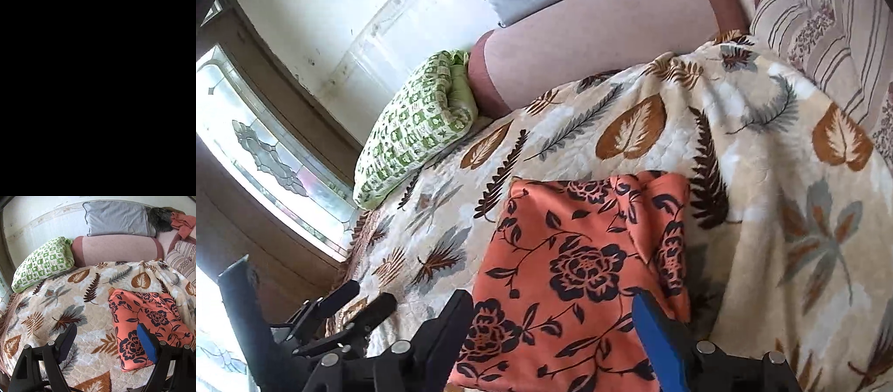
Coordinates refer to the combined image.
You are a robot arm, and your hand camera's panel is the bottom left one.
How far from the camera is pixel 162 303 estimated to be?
0.864ft

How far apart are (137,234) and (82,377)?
3.149 feet

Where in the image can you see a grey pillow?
[115,218]

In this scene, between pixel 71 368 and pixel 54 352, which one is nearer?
pixel 54 352

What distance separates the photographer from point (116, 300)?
0.973 feet

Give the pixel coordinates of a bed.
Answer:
(49, 301)

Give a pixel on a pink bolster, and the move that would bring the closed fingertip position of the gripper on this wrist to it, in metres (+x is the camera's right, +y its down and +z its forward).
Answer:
[115, 248], offset (0.115, -0.381, 0.496)

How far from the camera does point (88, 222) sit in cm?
61.4

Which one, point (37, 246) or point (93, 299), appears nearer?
point (93, 299)

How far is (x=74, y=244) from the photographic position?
659mm

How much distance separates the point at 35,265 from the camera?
483mm

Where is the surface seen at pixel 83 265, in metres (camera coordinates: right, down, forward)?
(-0.114, -0.218, 0.671)

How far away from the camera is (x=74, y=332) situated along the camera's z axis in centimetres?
10.5

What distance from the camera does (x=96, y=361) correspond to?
0.662 ft

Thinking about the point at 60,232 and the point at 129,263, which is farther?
the point at 60,232

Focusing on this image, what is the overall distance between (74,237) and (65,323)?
826mm

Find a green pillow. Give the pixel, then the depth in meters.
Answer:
(44, 264), 0.497 meters

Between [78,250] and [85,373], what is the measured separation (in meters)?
0.71

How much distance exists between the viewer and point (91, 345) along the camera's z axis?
0.794ft

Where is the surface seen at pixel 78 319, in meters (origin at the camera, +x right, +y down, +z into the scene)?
(-0.073, 0.092, 0.321)

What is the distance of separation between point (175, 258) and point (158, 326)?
67.5 centimetres
